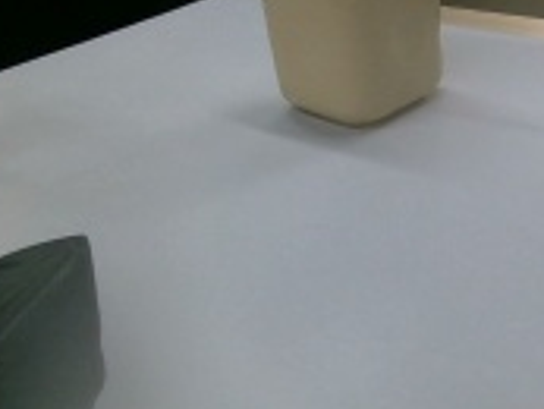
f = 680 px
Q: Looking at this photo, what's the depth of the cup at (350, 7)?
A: The camera is 35.0 centimeters from the cup at (350, 7).
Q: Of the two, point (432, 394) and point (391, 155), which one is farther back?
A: The more distant is point (391, 155).
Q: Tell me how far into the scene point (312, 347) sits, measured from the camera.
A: Its depth is about 24.5 centimeters.
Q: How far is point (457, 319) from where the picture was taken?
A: 24.2 centimeters.
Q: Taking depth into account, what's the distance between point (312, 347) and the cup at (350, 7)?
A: Somewhere around 18.7 centimeters.
